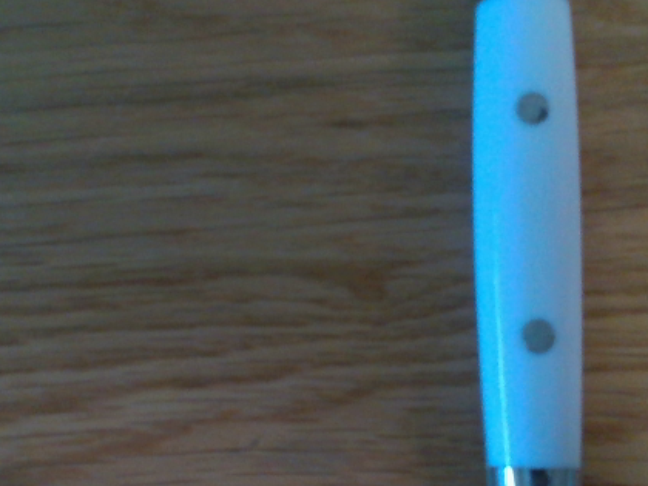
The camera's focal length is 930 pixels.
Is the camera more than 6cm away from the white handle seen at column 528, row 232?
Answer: Yep.
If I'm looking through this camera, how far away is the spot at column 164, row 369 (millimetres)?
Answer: About 149mm.
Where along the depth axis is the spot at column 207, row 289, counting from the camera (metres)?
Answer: The spot at column 207, row 289 sits about 0.151m away.
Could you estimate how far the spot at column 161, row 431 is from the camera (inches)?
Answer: About 5.8in from the camera.
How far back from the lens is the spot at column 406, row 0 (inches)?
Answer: Around 6.4in.
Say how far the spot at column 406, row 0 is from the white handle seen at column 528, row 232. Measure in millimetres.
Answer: ~49mm
